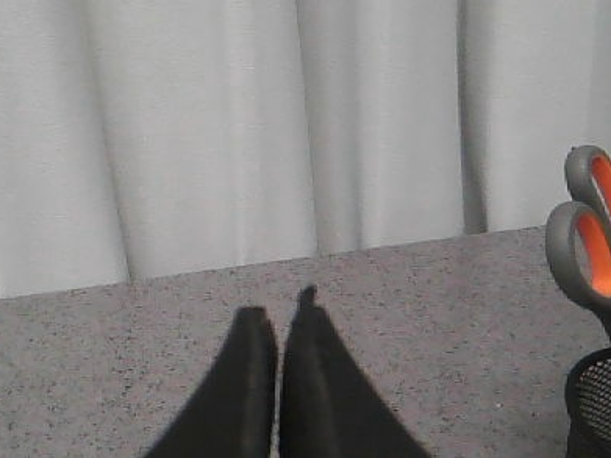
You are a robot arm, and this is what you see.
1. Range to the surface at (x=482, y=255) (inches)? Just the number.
25.9
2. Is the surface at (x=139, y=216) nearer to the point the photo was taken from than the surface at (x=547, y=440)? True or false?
false
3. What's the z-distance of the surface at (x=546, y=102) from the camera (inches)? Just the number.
25.0
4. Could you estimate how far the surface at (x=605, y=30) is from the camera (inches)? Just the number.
24.0
